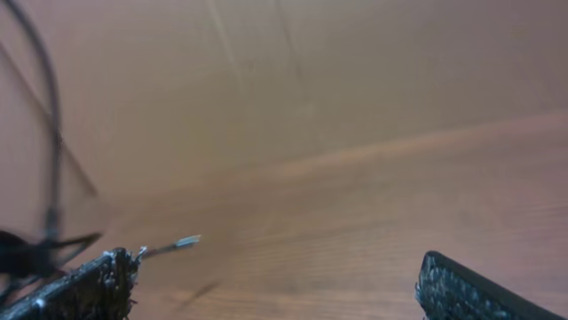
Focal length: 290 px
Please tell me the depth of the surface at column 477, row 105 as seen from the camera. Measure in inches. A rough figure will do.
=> Around 21 in.
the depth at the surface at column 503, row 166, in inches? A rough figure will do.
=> Approximately 16 in.
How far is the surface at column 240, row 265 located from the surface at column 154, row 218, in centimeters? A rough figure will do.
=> Roughly 34 cm.
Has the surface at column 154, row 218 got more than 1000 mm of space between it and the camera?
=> Nope.
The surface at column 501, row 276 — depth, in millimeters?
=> Looks like 275 mm.
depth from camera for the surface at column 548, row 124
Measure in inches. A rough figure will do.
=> About 18 in.
